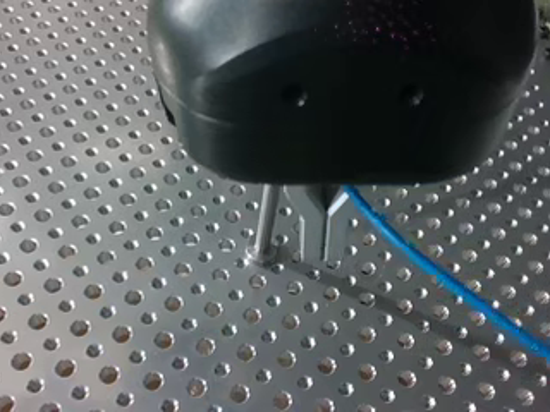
Input: Camera-to-thin upright post near 263,224 range? A rough figure will do.
Output: 263 millimeters.
Input: Please verify whether the lens is less than 500 millimeters from the surface at 516,182.
Output: Yes.
Input: How far would I have to move to get from the surface at 207,278 to the thin upright post near 263,224 in a straight line? A rough figure will do.
Output: 44 millimeters.
Input: Please report the distance between the lens and the surface at 207,278. A rough figure will do.
Output: 275 millimeters.
Input: Length of the straight line joining the surface at 509,297 and the surface at 138,316? A rough figure will do.
Output: 201 millimeters.
Input: Could you work out the distance between the surface at 128,277 and the surface at 537,145? A rough figure will do.
Output: 289 millimeters.
